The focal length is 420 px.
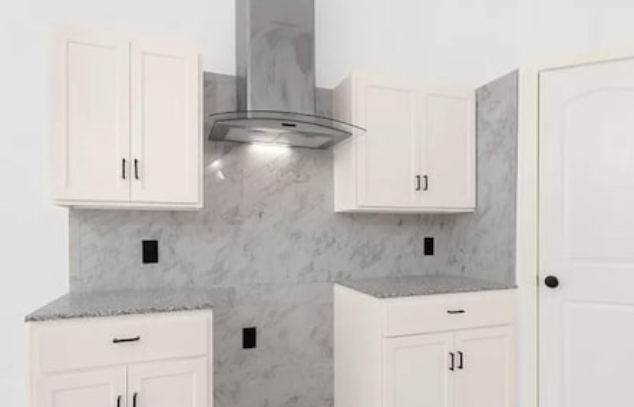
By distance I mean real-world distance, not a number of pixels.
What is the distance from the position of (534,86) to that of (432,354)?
161cm

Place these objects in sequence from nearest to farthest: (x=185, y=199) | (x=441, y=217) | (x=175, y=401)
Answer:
(x=175, y=401)
(x=185, y=199)
(x=441, y=217)

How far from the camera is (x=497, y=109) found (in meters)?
2.57

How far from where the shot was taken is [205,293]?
232 centimetres

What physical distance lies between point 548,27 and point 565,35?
11cm

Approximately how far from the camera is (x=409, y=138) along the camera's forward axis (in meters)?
2.56

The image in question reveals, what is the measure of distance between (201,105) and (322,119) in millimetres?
622

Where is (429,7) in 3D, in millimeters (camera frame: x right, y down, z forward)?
(839, -1439, 3155)

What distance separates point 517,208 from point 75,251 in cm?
244

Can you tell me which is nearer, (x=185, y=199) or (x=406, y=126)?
(x=185, y=199)

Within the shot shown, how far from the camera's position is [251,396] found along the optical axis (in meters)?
2.45

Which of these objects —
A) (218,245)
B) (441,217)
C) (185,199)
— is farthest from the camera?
(441,217)

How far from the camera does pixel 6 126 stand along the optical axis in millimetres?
2135

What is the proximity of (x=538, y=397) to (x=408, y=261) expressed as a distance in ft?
3.68

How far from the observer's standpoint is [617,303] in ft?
6.85

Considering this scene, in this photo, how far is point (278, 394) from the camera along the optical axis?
2.50 metres

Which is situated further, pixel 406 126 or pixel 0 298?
pixel 406 126

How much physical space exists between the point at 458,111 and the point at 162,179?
5.99ft

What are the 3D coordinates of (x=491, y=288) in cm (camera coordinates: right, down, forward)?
(99, 49, 229)

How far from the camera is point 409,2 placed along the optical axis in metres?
3.09

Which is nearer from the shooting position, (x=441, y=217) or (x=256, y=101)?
(x=256, y=101)

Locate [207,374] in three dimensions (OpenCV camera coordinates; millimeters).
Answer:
(-472, 742, 1762)

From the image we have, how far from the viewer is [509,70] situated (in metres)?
2.51
